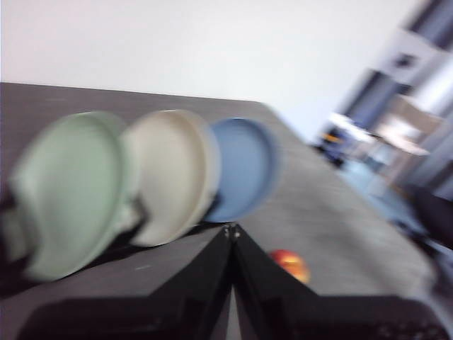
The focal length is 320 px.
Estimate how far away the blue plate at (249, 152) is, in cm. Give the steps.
Actual size ≈ 18.9 cm
Edges: (239, 217), (247, 119)
Size in pixels = √((247 - 239)² + (217 - 119)²) = 98 px
Depth = focal length × actual size / size in pixels = 320 × 18.9 / 98 = 61.7 cm
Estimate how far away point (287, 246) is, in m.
0.666
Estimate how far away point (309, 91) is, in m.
1.330
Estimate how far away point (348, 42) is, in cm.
124.7
